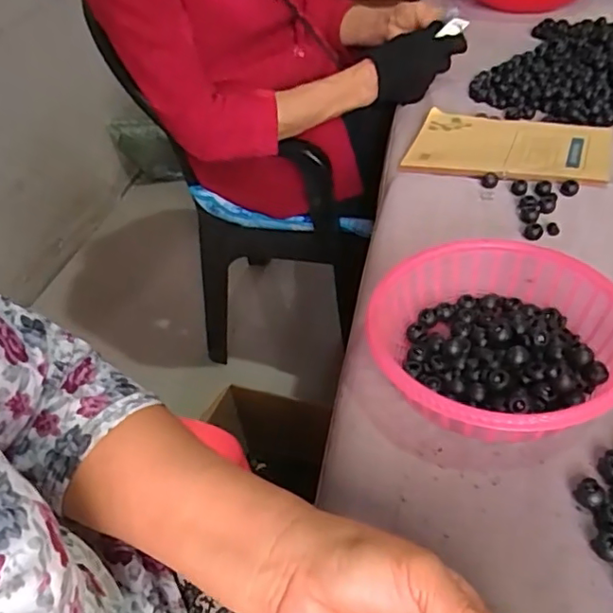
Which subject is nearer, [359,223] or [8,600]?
[8,600]

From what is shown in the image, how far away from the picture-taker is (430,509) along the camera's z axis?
13.10 inches

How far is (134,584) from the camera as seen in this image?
34.8 centimetres

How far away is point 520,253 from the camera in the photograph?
43.8cm

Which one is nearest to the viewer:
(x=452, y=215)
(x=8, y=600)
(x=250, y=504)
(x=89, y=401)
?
(x=8, y=600)

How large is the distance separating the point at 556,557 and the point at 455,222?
0.34 m

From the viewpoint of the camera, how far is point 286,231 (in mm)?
979

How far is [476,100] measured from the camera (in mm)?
803

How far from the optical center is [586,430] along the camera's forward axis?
357mm

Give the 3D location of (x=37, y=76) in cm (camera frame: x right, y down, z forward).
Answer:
(-64.1, -53.8, 143.9)

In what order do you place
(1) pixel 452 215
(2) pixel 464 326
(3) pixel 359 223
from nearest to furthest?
(2) pixel 464 326 < (1) pixel 452 215 < (3) pixel 359 223

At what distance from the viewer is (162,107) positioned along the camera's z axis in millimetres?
774

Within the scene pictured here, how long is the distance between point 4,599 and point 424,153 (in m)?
0.61

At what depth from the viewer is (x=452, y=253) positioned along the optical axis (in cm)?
44.6

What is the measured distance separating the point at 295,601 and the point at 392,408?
171 millimetres

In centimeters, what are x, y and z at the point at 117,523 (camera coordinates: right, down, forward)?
(-10.3, 11.9, 29.9)

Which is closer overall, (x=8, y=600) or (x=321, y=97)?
(x=8, y=600)

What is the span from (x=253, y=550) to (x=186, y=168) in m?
0.81

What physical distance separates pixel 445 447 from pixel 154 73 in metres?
0.61

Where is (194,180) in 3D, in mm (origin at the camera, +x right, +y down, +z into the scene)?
(-185, -204, 978)

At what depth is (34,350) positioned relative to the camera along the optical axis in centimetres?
31.6

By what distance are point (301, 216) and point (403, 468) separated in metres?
0.64

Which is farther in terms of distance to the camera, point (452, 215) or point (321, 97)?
point (321, 97)
